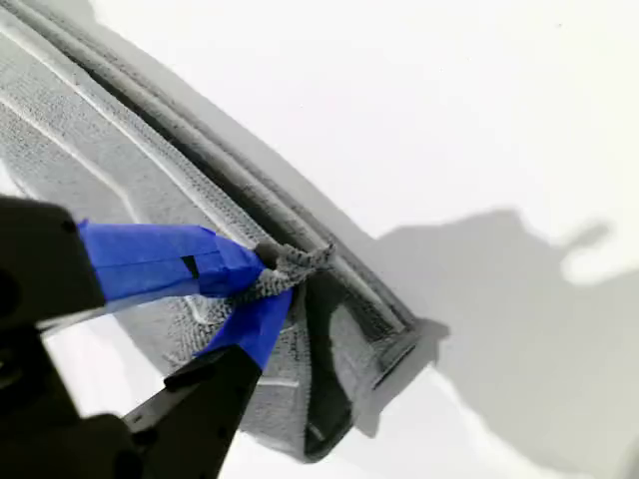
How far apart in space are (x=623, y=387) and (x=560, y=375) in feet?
0.053

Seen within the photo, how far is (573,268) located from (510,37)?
67mm

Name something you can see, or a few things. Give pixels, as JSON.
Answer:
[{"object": "towel", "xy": [91, 150]}]

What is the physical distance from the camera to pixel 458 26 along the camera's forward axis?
130mm

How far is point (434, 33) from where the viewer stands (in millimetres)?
133

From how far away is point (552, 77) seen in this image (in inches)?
4.75

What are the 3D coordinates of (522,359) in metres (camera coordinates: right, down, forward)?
(0.062, 0.037, 0.141)

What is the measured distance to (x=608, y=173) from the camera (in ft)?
0.390

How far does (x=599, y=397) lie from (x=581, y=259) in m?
0.041

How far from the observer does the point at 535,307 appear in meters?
0.135

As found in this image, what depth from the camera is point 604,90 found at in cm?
11.5

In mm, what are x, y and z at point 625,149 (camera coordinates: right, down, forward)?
(78, -23, 116)

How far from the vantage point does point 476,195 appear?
137mm

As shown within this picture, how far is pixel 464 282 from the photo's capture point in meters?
0.144

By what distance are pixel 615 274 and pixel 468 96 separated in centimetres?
6.4
